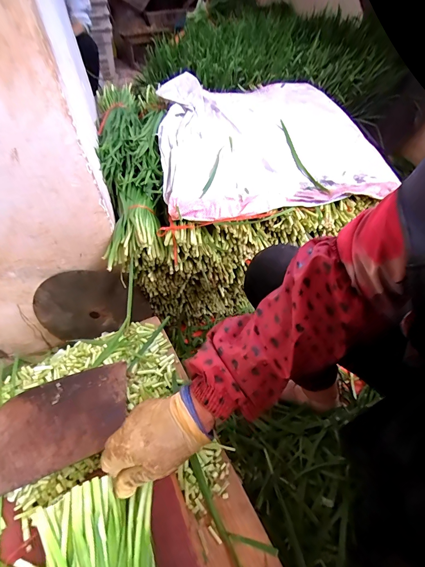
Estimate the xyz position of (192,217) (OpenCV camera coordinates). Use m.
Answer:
(-0.040, -0.131, 0.606)

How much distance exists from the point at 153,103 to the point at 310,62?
22.79 inches

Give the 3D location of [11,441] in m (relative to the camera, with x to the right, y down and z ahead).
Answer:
(-0.279, 0.218, 0.427)

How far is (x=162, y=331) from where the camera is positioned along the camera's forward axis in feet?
1.85

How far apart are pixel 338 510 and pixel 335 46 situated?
132.8cm

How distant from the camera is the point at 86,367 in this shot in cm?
50.0

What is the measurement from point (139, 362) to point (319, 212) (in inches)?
18.36

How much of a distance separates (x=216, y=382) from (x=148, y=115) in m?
0.77

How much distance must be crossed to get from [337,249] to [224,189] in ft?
1.29

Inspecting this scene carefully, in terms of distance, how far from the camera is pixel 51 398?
1.520 feet

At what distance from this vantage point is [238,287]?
2.403 ft

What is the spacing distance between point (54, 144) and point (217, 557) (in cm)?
59.6

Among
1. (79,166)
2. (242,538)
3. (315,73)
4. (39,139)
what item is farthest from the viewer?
(315,73)

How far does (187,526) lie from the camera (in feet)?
1.21

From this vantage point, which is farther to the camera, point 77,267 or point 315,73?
point 315,73

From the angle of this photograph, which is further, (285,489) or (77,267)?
(77,267)

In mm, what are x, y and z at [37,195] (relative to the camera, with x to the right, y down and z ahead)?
(-301, -151, 531)

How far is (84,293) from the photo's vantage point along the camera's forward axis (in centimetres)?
70.2

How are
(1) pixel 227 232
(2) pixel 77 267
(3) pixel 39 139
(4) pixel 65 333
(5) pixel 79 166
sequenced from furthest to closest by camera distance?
(4) pixel 65 333
(2) pixel 77 267
(1) pixel 227 232
(5) pixel 79 166
(3) pixel 39 139

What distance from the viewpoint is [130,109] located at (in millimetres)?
854

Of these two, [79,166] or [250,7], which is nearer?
[79,166]

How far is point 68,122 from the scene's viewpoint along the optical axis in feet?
1.52

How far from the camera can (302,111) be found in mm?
824
